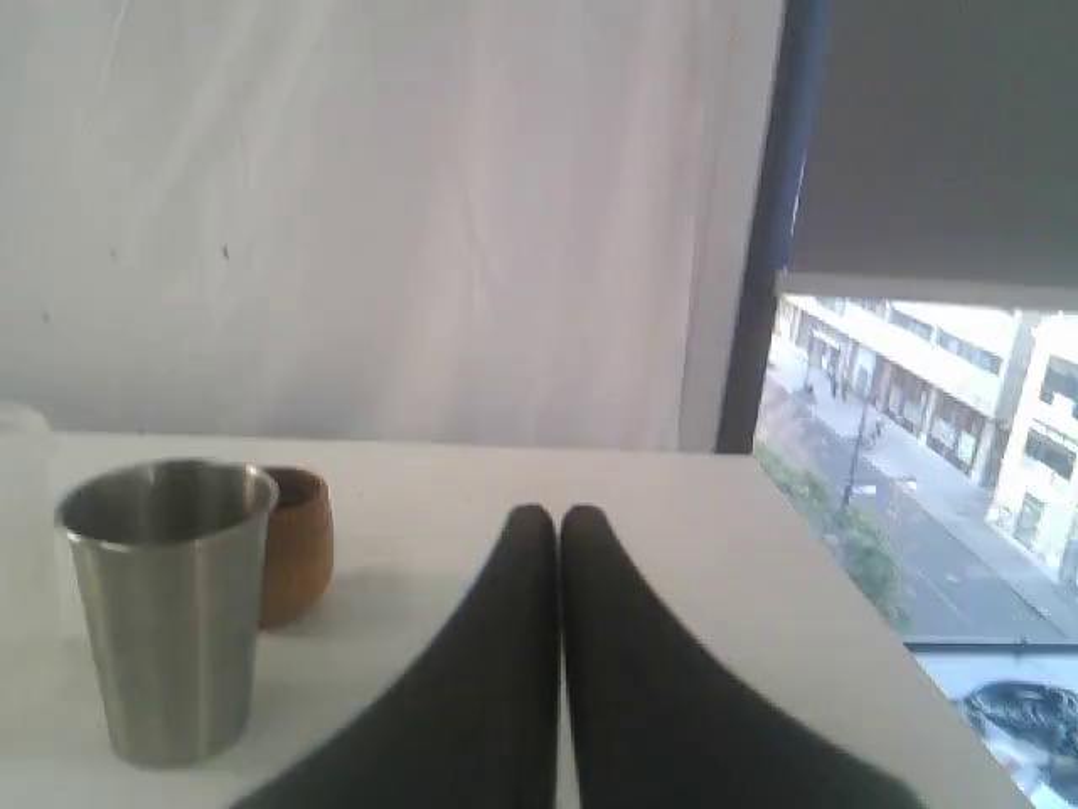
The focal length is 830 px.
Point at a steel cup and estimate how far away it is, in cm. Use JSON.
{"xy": [165, 609], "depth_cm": 36.7}
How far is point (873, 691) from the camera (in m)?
0.51
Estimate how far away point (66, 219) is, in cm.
76.6
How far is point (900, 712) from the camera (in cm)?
49.3
